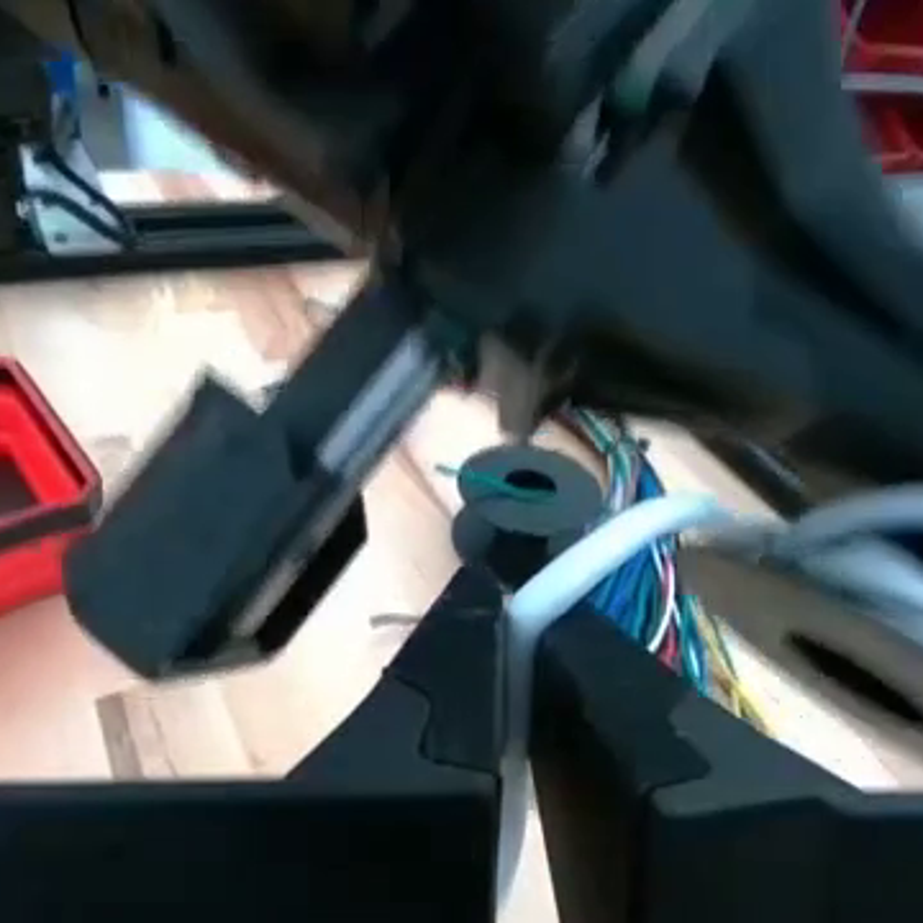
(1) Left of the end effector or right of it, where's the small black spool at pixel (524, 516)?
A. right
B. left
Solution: A
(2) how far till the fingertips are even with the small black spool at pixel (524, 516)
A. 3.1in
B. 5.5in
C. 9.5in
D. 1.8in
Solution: C
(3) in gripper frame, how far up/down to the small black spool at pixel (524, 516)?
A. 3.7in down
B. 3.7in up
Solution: A
